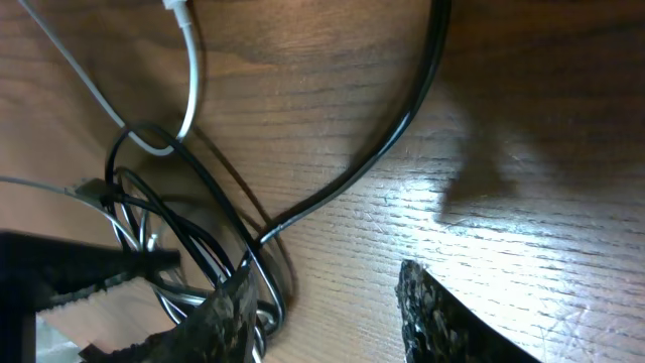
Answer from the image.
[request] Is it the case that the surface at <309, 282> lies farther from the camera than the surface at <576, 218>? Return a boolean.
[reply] true
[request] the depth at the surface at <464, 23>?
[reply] about 80 millimeters
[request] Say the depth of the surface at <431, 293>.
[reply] about 75 millimeters
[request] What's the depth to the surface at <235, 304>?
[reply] about 77 millimeters
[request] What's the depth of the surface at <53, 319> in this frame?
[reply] about 648 millimeters
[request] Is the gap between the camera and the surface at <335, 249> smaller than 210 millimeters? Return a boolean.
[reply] true
